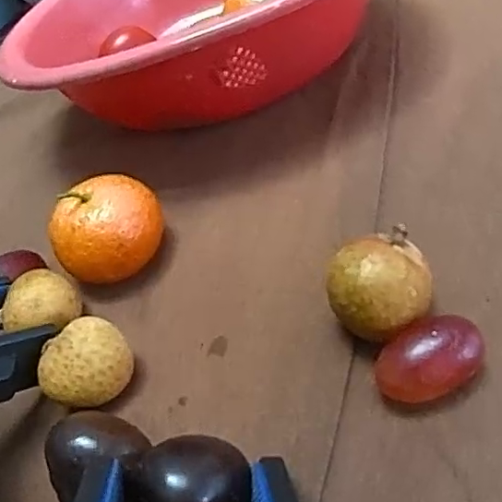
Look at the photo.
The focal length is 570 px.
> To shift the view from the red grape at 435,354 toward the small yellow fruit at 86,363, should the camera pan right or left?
Left
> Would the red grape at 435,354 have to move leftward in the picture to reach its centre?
Yes
